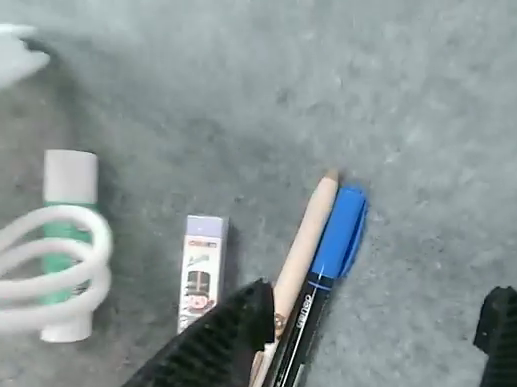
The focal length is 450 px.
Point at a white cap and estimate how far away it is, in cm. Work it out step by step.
Position in the image: (70, 169)
Edges: (71, 150), (71, 202)
Size in pixels = 202 − 150 = 52 px
True size ≈ 2.2 cm
Distance = focal length × true size / size in pixels = 450 × 2.2 / 52 = 19.0 cm
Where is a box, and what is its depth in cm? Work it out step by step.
Position in the image: (206, 232)
Edges: (181, 273), (222, 277)
Size in pixels = √((222 − 181)² + (277 − 273)²) = 41 px
True size ≈ 1.7 cm
Distance = focal length × true size / size in pixels = 450 × 1.7 / 41 = 18.7 cm
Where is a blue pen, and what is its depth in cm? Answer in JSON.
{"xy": [332, 262], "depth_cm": 20.1}
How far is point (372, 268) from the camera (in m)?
0.21
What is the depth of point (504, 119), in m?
0.20
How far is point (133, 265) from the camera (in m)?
0.21
